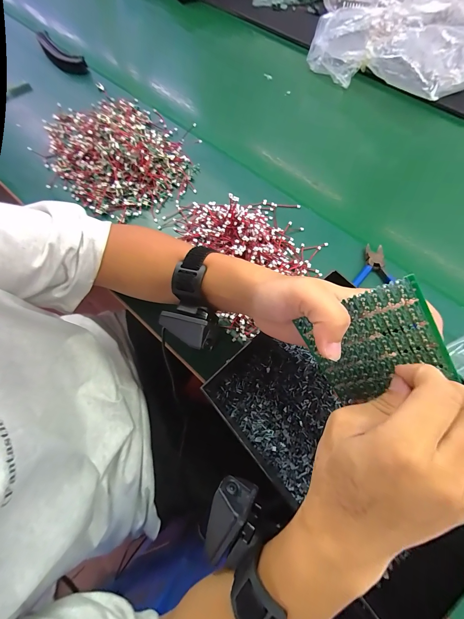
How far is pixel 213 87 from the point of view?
30.85 inches

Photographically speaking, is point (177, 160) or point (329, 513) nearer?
point (329, 513)

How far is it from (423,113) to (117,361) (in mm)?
763

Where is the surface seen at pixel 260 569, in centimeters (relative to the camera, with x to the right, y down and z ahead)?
(1.8, 17.0, 17.8)

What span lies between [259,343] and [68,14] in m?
1.342

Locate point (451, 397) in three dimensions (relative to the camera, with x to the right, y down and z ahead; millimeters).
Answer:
(115, 46, 142)

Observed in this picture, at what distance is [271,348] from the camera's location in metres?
0.314

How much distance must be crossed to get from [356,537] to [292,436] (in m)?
0.121

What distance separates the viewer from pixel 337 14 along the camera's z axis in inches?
20.49

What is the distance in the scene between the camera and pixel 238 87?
76.3 centimetres

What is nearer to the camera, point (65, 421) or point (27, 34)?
point (65, 421)

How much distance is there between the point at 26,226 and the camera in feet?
0.851

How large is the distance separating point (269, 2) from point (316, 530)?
108.4 cm

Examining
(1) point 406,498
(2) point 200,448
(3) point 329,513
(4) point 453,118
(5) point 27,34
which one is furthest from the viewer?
(5) point 27,34

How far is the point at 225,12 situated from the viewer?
0.690 m

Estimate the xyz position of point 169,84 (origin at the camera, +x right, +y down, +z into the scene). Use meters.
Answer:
(-0.187, -0.676, 0.819)

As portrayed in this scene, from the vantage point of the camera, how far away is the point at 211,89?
78.6 cm

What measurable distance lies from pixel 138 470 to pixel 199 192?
44.2 cm

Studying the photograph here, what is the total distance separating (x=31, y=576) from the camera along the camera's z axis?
208 mm

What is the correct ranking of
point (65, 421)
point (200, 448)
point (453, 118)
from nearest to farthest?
point (65, 421) → point (200, 448) → point (453, 118)

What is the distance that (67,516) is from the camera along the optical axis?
266mm

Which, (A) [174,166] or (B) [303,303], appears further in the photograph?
(A) [174,166]

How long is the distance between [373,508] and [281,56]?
35.24 inches
